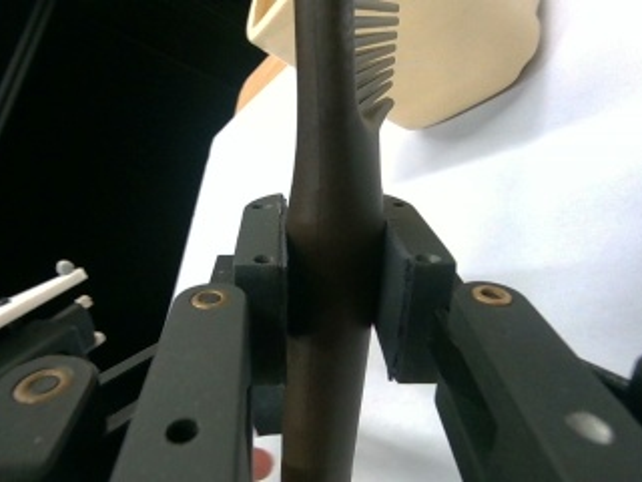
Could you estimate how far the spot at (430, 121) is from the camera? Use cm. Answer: It's about 23.7 cm away.
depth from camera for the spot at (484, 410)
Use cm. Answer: Roughly 6.4 cm from the viewpoint.
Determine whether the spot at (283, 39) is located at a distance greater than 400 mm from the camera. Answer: no
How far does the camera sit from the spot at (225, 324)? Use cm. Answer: It's about 6.7 cm away.
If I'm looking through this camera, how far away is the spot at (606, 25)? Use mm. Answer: Around 180 mm.
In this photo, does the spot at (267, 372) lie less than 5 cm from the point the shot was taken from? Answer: no
